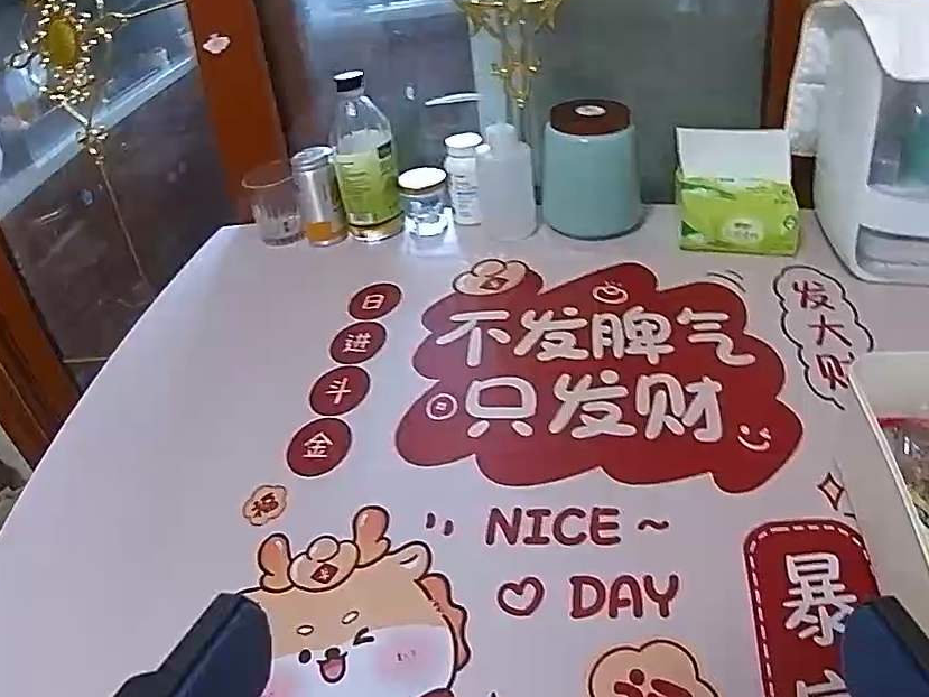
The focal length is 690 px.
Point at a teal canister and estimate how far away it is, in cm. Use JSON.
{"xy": [586, 146], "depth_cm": 67.0}
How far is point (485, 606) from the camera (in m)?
0.427
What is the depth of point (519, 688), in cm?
38.3
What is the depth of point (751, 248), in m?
0.699
